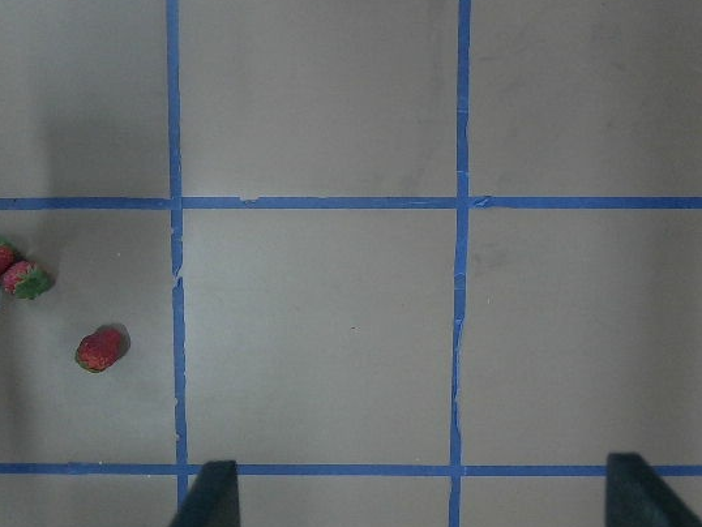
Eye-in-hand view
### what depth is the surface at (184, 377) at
54.0 cm.

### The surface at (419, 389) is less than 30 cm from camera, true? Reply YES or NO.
NO.

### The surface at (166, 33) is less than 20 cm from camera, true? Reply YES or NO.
NO.

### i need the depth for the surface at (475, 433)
53.7 cm.

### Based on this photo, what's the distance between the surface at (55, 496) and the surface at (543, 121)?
54.3 cm.

